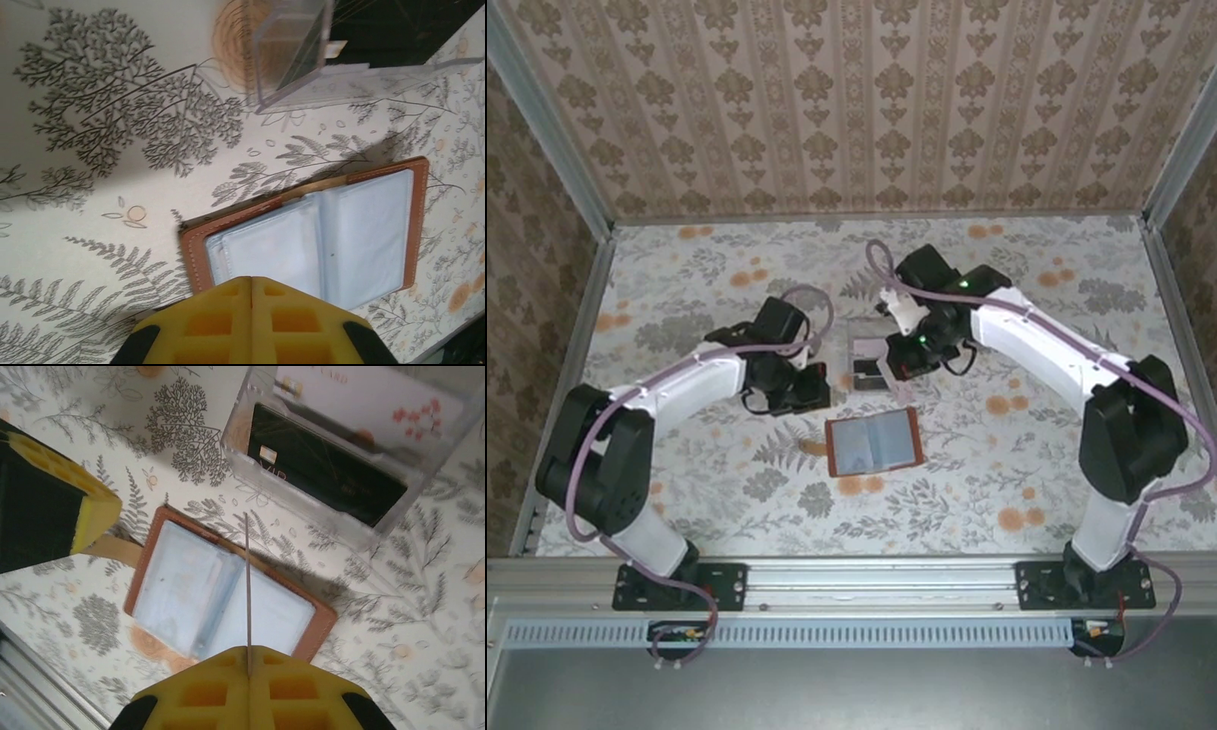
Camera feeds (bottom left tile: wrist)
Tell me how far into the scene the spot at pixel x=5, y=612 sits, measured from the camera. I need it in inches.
13.0 in
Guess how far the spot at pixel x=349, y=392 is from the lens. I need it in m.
0.140 m
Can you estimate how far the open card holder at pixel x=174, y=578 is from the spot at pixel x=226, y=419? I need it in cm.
12.6 cm
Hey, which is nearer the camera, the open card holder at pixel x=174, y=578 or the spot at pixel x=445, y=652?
the spot at pixel x=445, y=652
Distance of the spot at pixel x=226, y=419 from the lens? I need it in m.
0.209 m
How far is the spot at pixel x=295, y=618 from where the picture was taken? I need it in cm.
19.6 cm
